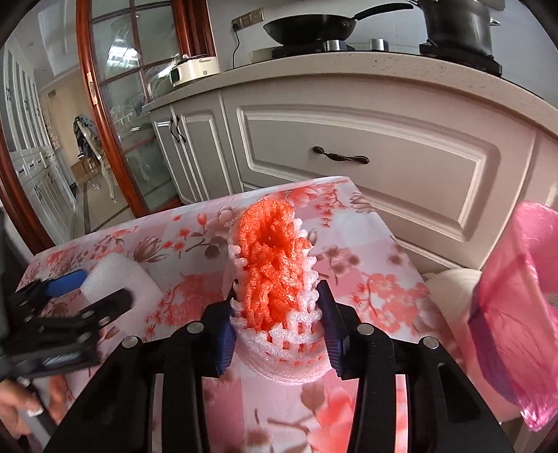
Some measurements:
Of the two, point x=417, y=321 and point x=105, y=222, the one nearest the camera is point x=417, y=321.
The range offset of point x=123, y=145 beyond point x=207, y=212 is seven hundred ninety-three millimetres.
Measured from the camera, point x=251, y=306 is ninety-one millimetres away.
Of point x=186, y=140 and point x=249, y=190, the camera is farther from point x=186, y=140.
